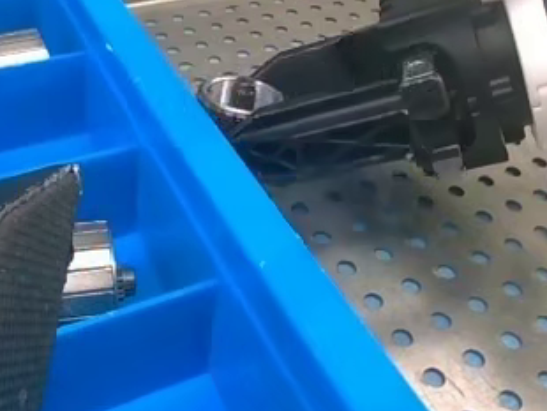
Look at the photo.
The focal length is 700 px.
Q1. Identify whichever of the point at column 443, row 401 and the point at column 521, row 184 lies farther from the camera.
A1. the point at column 521, row 184

Q2. From the camera's viewpoint, is the point at column 306, row 286 closer in than the point at column 359, row 404? Answer yes or no.
A2. no

Q3. When you look at this picture and think about how far things are from the camera, which would you say is nearer, the point at column 366, row 32 or the point at column 134, row 332?
A3. the point at column 134, row 332

